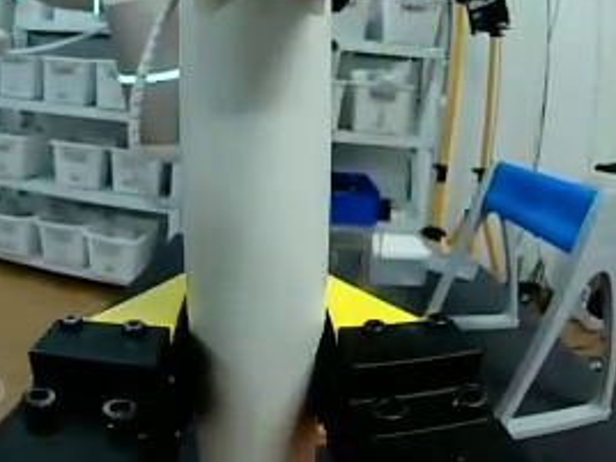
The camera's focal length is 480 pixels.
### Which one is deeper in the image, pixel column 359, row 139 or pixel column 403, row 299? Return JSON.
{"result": "pixel column 359, row 139"}

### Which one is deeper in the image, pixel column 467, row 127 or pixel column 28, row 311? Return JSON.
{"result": "pixel column 467, row 127"}

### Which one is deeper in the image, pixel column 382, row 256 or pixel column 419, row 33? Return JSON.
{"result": "pixel column 419, row 33"}

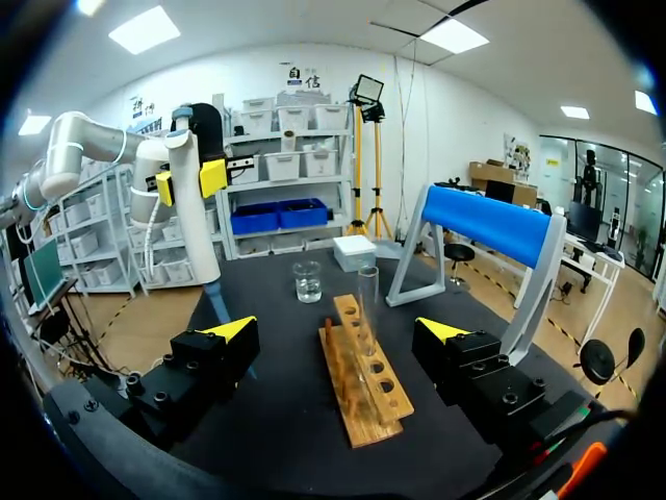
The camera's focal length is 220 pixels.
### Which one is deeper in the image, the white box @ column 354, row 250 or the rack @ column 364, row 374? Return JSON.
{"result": "white box"}

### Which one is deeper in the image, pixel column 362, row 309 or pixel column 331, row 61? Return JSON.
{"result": "pixel column 331, row 61"}

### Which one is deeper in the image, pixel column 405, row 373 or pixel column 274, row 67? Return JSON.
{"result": "pixel column 274, row 67"}

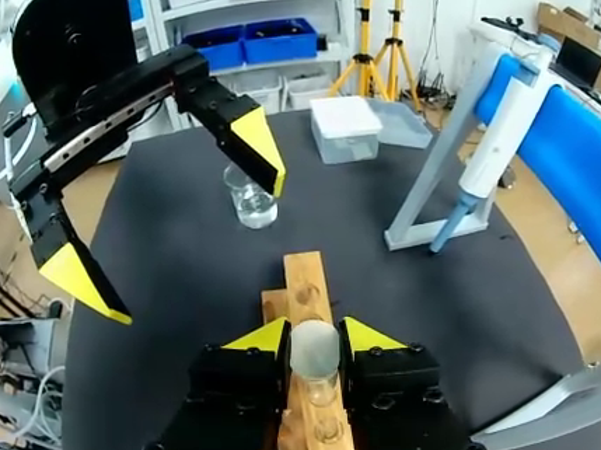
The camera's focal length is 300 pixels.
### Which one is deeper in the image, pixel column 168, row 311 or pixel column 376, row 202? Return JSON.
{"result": "pixel column 376, row 202"}

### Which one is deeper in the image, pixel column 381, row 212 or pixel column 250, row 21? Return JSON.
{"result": "pixel column 250, row 21"}

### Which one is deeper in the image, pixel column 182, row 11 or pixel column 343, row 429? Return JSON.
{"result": "pixel column 182, row 11"}

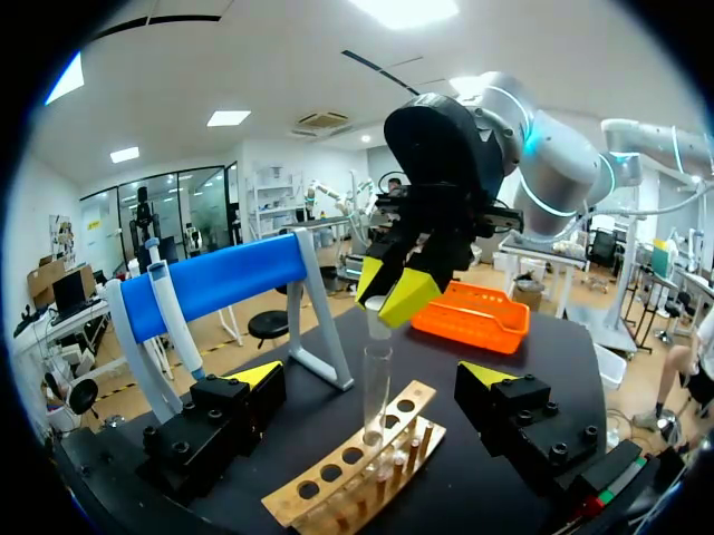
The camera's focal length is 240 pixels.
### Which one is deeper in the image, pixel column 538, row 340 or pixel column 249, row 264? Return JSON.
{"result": "pixel column 538, row 340"}

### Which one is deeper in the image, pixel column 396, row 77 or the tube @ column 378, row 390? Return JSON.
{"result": "pixel column 396, row 77"}

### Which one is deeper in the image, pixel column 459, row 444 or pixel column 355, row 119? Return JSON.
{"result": "pixel column 355, row 119"}

